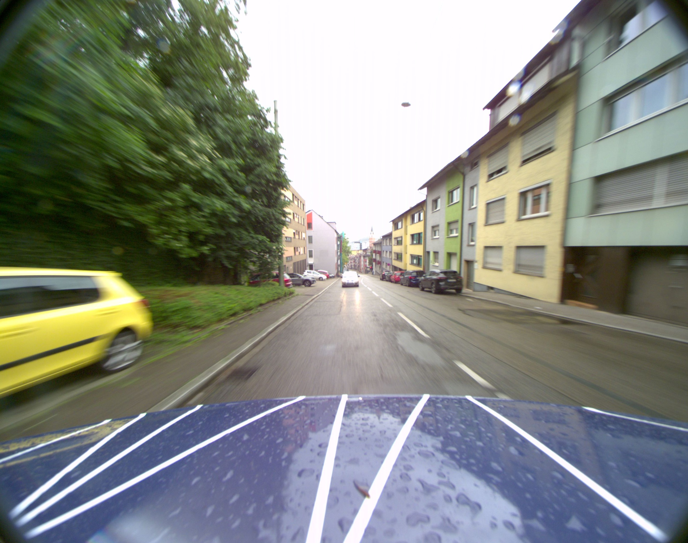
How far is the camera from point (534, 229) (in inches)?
449

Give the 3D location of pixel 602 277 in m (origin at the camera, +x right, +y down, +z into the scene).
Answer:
(8.87, 0.11, 8.33)

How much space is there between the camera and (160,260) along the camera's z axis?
26.4ft

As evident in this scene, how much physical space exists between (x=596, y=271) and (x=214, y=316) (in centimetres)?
1302

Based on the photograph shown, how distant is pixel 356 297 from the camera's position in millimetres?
15097

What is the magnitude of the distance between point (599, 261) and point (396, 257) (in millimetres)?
38074

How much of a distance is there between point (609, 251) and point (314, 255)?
50.0 m

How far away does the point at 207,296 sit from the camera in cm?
719

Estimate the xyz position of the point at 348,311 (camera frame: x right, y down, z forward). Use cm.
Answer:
(13, 151, 977)

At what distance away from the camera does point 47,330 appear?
8.87ft

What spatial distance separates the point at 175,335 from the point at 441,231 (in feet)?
73.0

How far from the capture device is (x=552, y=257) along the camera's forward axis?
1043cm

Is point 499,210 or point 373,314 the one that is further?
point 499,210

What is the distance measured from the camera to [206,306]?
6482mm

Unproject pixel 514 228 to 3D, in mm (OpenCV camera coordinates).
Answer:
(8952, -2404, 12830)

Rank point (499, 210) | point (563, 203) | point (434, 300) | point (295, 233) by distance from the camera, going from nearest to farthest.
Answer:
point (563, 203)
point (434, 300)
point (499, 210)
point (295, 233)

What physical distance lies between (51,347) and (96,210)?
4.26 meters

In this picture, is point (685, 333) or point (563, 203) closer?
point (685, 333)

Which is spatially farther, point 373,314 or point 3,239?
point 373,314

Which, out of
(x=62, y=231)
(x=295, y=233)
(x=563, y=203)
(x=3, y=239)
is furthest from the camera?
(x=295, y=233)

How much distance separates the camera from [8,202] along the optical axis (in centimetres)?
487

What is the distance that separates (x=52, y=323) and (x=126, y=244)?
5333 mm

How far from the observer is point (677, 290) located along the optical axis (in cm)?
666
